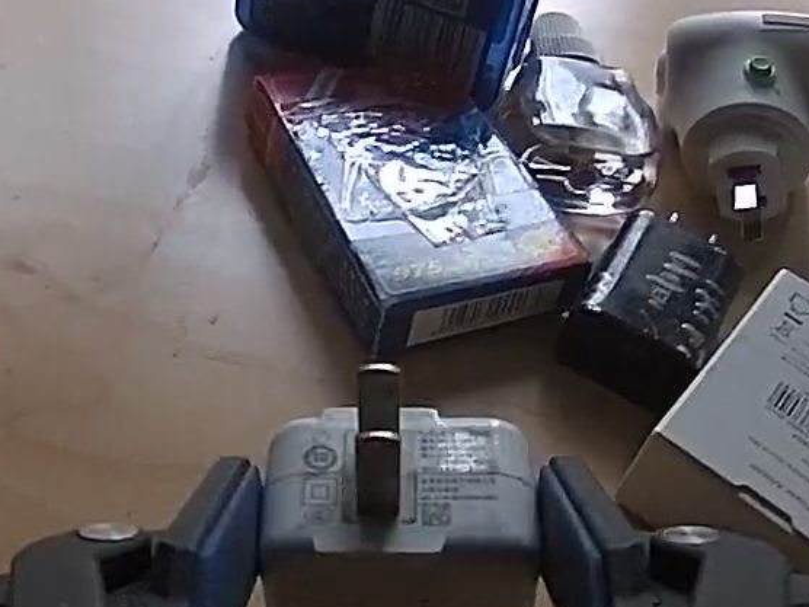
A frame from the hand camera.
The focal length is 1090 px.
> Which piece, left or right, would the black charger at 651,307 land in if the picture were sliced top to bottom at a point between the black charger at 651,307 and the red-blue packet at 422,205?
right
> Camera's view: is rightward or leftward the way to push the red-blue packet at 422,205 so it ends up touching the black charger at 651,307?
rightward
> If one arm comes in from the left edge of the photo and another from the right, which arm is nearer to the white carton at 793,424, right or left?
right
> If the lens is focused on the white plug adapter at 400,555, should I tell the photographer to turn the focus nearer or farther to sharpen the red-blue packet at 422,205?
farther
